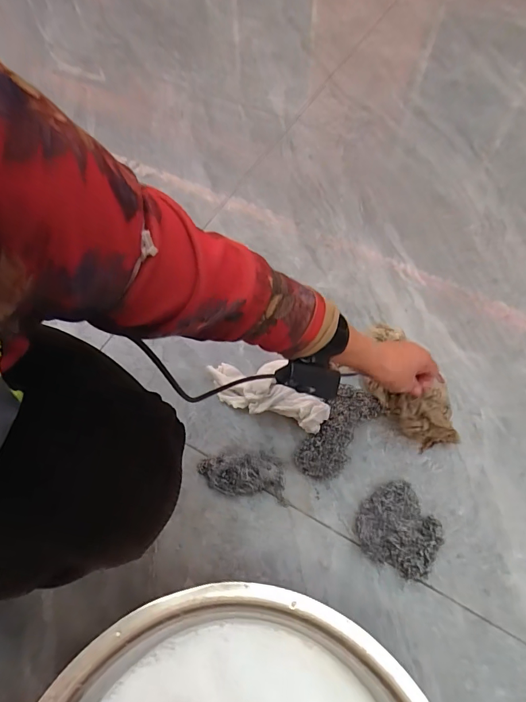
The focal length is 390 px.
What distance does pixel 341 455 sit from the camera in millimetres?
571

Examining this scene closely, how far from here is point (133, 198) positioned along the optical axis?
21.7cm

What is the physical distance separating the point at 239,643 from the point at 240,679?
0.03 m

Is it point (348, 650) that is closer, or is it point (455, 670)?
point (348, 650)

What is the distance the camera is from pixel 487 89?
0.94m

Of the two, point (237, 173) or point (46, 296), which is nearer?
point (46, 296)

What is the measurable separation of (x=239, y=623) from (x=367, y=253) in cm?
62.9

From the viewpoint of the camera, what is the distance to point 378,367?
0.47m

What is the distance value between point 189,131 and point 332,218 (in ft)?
1.53

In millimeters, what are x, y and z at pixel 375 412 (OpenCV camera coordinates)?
(174, 95, 606)

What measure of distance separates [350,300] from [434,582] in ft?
1.49

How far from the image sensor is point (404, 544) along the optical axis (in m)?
0.51

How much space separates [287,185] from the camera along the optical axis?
91.2 centimetres

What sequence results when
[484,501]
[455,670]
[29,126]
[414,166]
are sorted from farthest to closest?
1. [414,166]
2. [484,501]
3. [455,670]
4. [29,126]

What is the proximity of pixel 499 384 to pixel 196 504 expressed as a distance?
20.12 inches

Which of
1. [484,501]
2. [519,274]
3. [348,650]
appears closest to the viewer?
[348,650]

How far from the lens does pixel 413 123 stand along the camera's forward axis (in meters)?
0.95

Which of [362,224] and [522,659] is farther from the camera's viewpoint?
[362,224]

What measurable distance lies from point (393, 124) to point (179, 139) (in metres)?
0.54

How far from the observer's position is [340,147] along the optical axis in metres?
0.90

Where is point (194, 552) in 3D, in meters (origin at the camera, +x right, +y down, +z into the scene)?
(-0.093, 0.275, 0.538)

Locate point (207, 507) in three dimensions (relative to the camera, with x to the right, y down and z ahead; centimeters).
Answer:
(-7.9, 22.2, 55.9)

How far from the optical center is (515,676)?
0.47 meters
